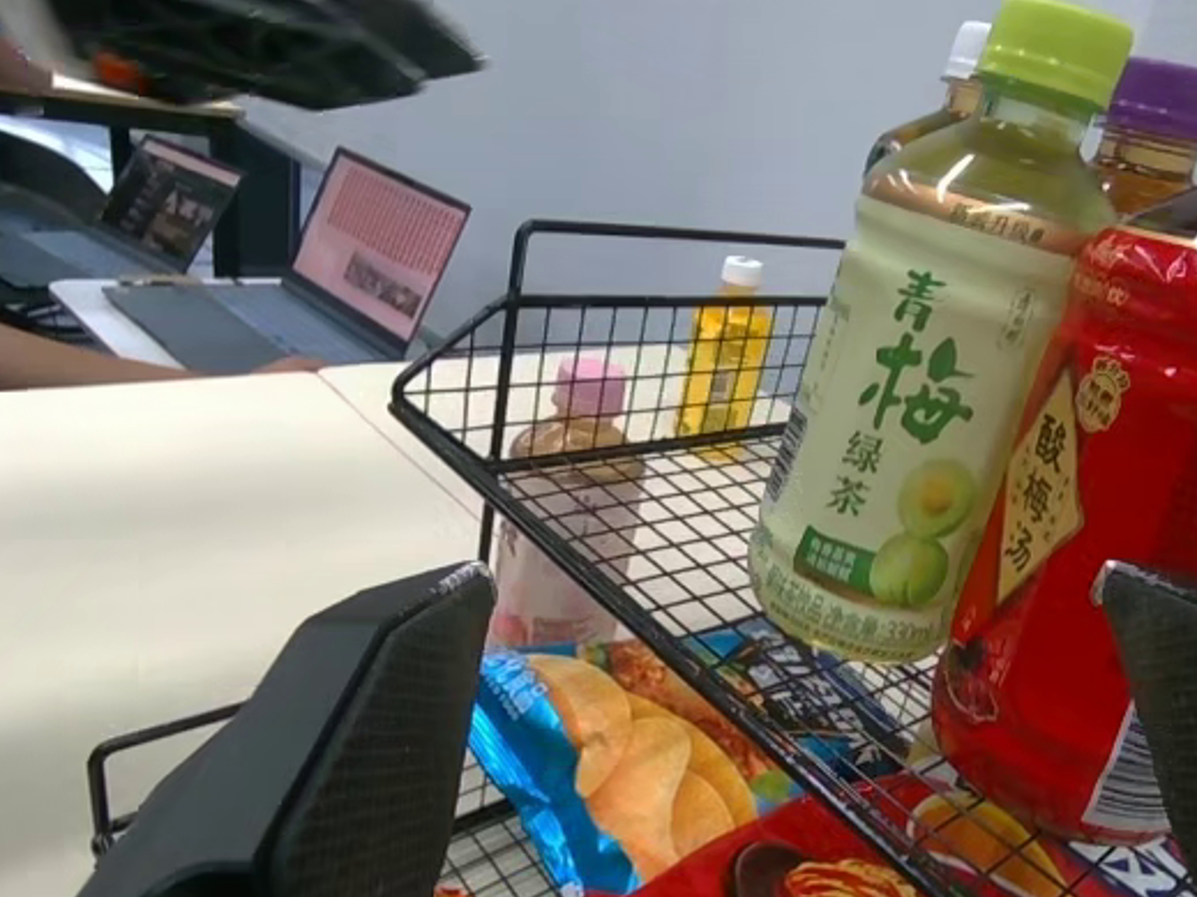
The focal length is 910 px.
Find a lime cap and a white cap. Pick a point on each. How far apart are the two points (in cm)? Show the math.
Lime cap: at (1059, 47), depth ≈ 17.9 cm
White cap: at (741, 270), depth ≈ 65.2 cm
Offset across the image ≈ 9.9 cm
Depth offset = 65.2 − 17.9 = 47.3 cm
Total distance = √(offset across the image² + depth offset²) = √(9.9² + 47.3²) = 48.3 cm
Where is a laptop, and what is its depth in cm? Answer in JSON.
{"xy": [351, 300], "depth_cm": 116.4}
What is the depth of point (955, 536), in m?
0.210
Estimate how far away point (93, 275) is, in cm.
130.0
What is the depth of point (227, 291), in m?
1.183
